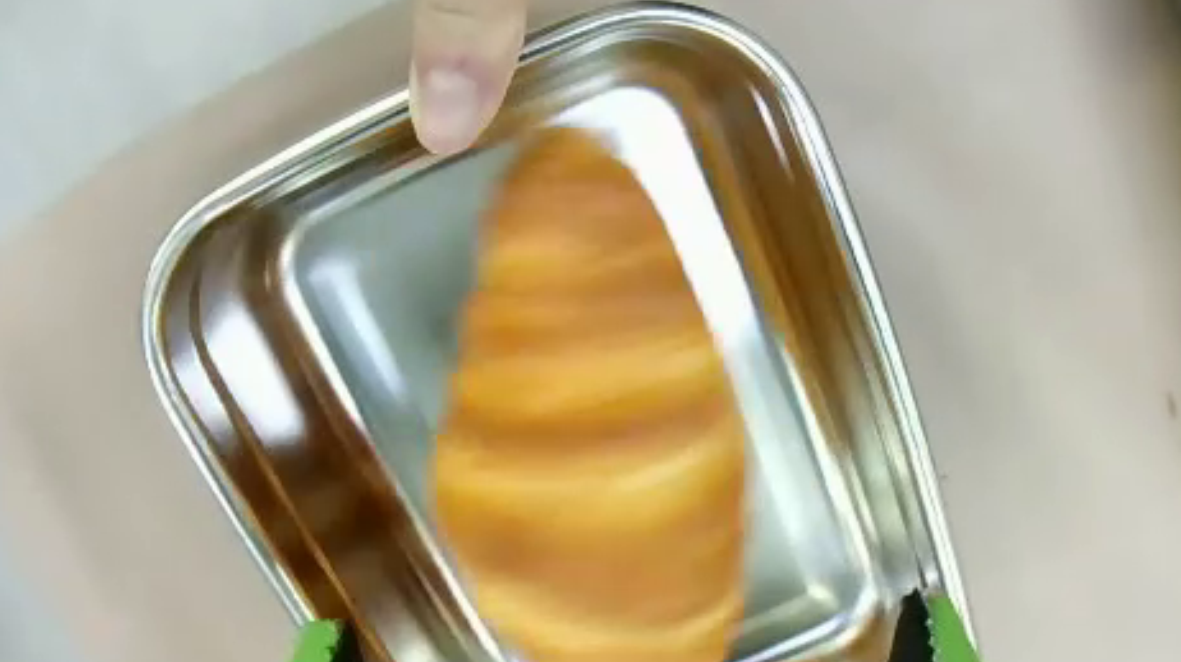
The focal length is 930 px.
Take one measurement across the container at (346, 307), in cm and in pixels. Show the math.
Actual span: about 12.7 cm
Opposite edges: (265, 568), (900, 357)
Span in the image = sqrt((900 - 265)^2 + (568 - 357)^2) = 669 px
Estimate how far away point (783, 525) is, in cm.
23.3
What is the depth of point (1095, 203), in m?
0.204
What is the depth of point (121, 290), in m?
0.212
